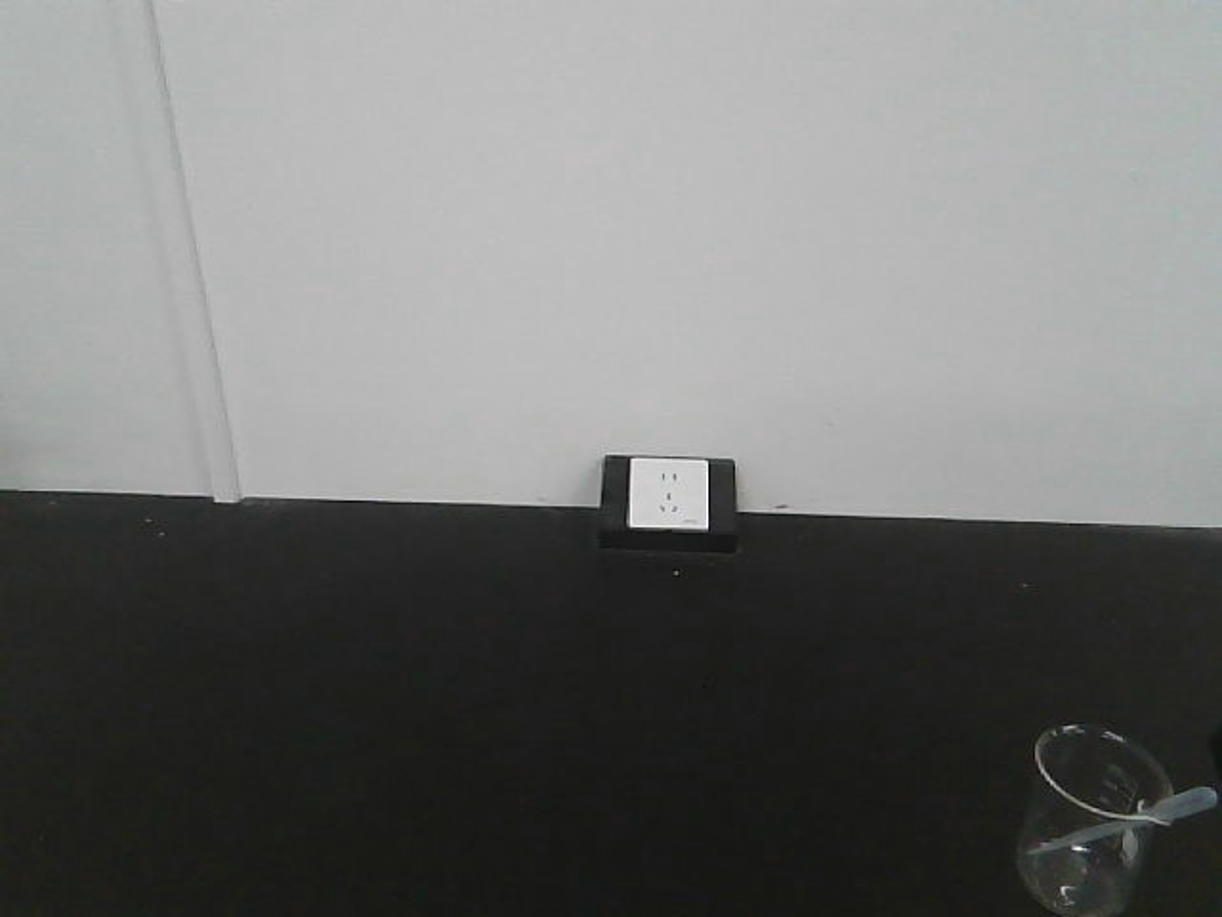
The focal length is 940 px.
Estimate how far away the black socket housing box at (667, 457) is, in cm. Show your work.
Physical size ≈ 14.5 cm
Edges: (602, 457), (732, 457)
Size in the image = 732 − 602 = 130 px
Distance from the camera = focal length × physical size ÷ size in the image = 940 × 14.5 ÷ 130 = 104.8 cm
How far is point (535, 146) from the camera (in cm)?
91.7
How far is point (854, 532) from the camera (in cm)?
104.2
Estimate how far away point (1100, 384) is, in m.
0.988
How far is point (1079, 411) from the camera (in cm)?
100.4
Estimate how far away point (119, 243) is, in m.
0.984
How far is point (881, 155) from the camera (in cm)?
90.9
